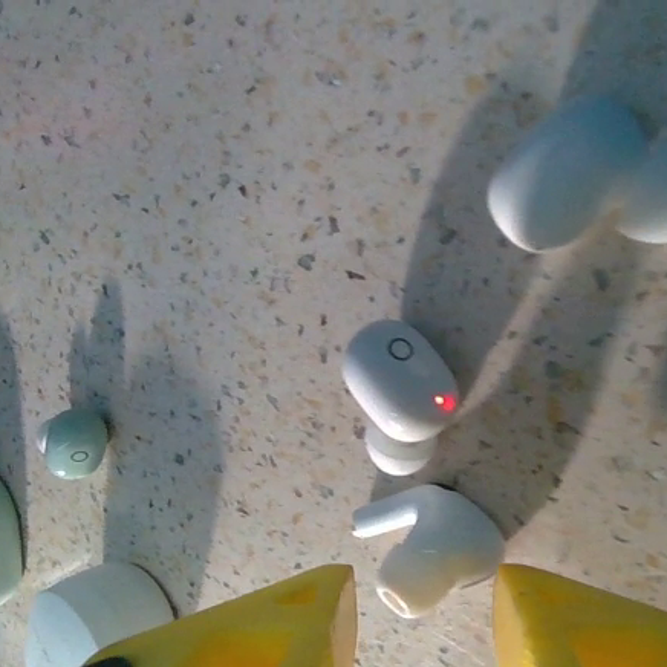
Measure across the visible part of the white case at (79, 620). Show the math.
Physical size ≈ 4.1 cm
Edges: (25, 650), (155, 579)
Size in the image = sqrt((155 - 25)^2 + (650 - 579)^2) = 148 px
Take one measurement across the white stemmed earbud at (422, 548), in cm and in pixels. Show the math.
Physical size ≈ 2.1 cm
Edges: (379, 566), (493, 520)
Size in the image = sqrt((493 - 379)^2 + (566 - 520)^2) = 123 px
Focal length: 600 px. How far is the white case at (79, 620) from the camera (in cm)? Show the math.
Depth = focal length * physical size / size in the image = 600 * 4.1 / 148 = 16.6 cm
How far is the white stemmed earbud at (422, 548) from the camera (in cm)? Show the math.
Depth = focal length * physical size / size in the image = 600 * 2.1 / 123 = 10.2 cm
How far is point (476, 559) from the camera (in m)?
0.100
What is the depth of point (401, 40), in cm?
9.5
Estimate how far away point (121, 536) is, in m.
0.181
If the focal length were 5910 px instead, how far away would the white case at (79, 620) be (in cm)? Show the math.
Depth = focal length * physical size / size in the image = 5910 * 4.1 / 148 = 163.7 cm
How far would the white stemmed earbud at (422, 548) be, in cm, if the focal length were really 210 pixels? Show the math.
Depth = focal length * physical size / size in the image = 210 * 2.1 / 123 = 3.6 cm
